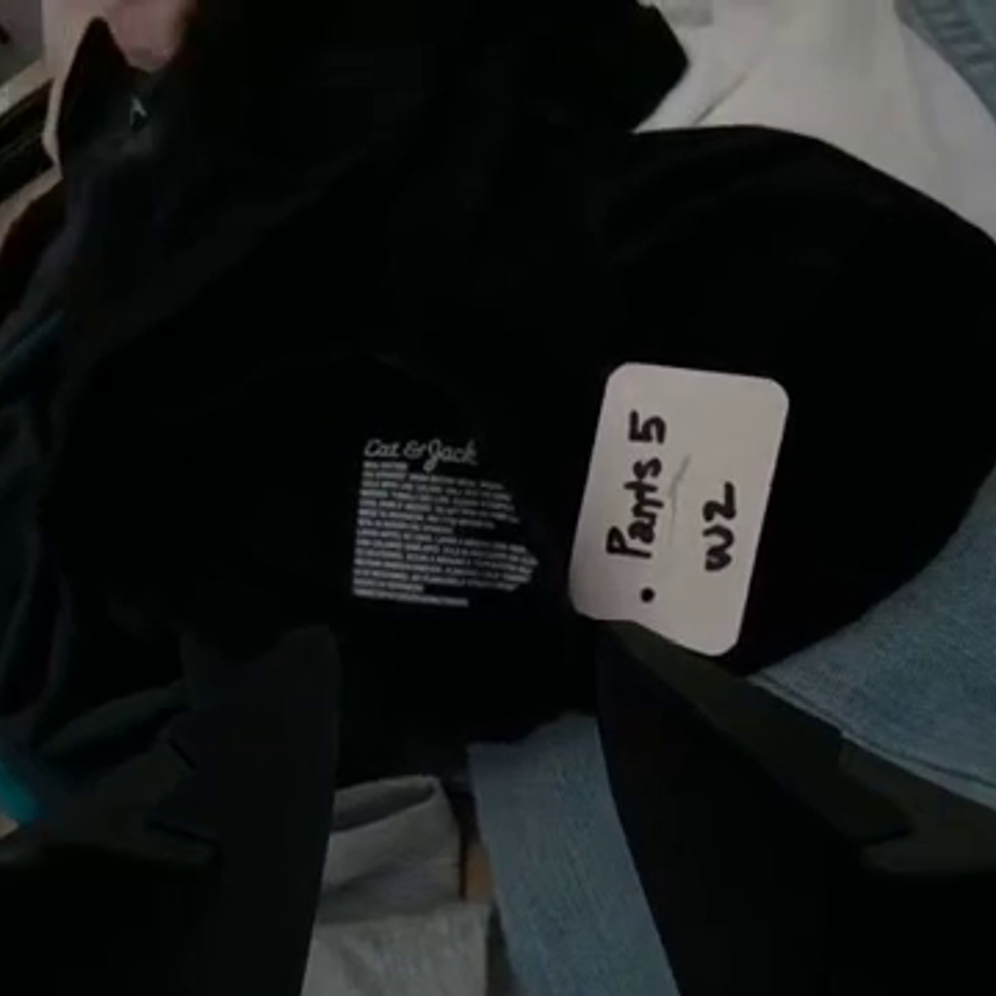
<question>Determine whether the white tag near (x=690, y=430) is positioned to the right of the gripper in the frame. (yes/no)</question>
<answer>Yes.</answer>
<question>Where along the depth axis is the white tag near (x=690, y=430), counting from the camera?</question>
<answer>167mm.</answer>
